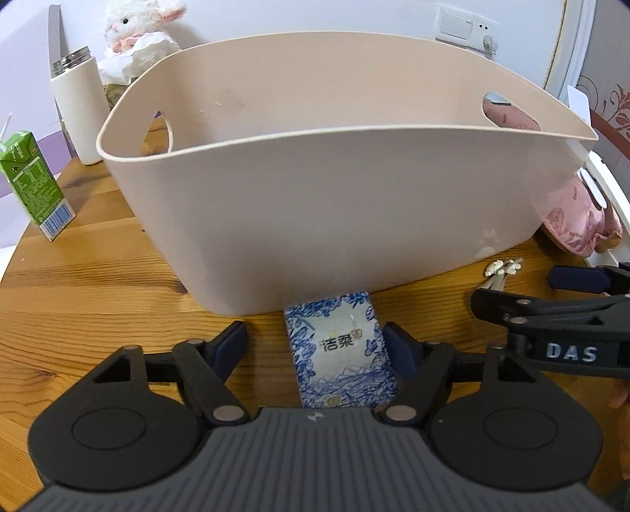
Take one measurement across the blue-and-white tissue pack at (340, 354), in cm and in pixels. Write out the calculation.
Actual size: about 4.4 cm
Opposite edges: (294, 364), (385, 345)
Size in pixels = sqrt((385 - 294)^2 + (364 - 345)^2) = 93 px
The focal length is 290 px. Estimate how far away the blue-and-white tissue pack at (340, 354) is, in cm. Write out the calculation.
Distance from the camera = focal length * actual size / size in pixels = 290 * 4.4 / 93 = 13.7 cm
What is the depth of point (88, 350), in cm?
14.5
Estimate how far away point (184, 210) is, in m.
0.086
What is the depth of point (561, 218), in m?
0.181
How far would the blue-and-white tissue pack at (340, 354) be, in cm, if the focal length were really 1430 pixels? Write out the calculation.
Distance from the camera = focal length * actual size / size in pixels = 1430 * 4.4 / 93 = 67.7 cm
